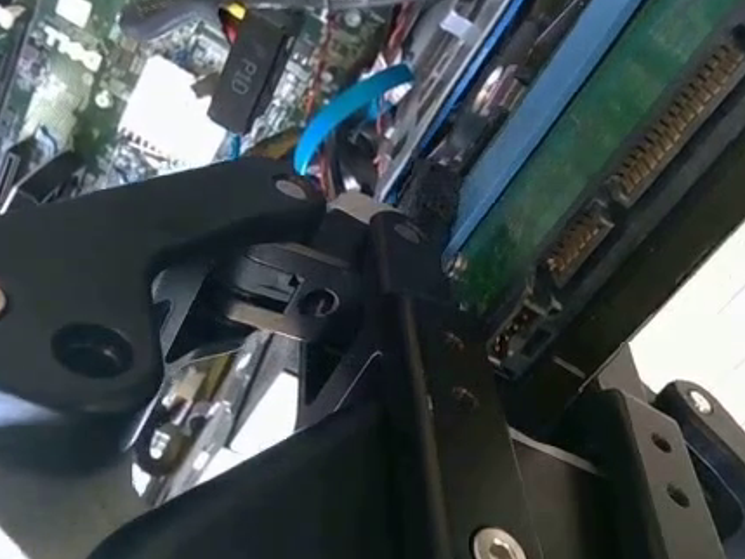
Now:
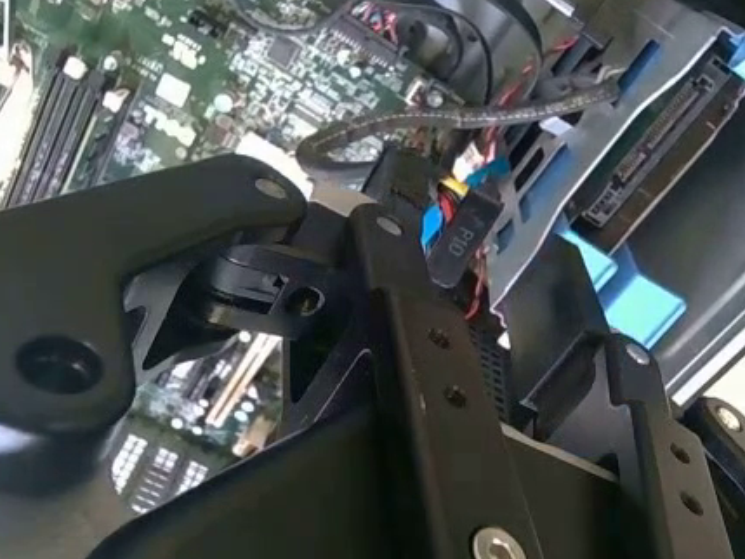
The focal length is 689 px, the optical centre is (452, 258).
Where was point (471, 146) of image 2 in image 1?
[379, 57]
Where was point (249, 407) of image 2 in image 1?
hidden
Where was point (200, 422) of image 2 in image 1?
hidden
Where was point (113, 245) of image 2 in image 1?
on the gripper
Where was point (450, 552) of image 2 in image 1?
on the gripper
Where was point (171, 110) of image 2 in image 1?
[73, 31]
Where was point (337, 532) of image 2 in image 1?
on the gripper
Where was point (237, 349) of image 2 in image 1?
hidden
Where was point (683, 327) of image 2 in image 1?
hidden
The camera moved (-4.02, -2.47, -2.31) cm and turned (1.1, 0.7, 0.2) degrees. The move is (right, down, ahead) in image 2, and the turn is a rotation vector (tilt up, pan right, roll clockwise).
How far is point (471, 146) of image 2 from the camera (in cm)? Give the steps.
In image 1: (379, 57)
Lens distortion: small
Without the rotation = (379, 57) rotated by (-1.1, -0.7, -0.2) degrees = (370, 71)
Shift in x = 370 − 471 = -101 px
Pixels from centre = 370 − 452 = -82 px
Depth = (focal length × move right − pixels from centre × move ahead) / shift = (689 × (-4.02) − (-82) × (-2.31)) / (-101) = (-2769.78 − 189.42) / (-101) = -2959.2 / (-101) = 29.3 cm
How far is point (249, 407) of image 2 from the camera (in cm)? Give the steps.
In image 1: hidden, so can't triangulate
Estimated depth ≈ 41.3 cm
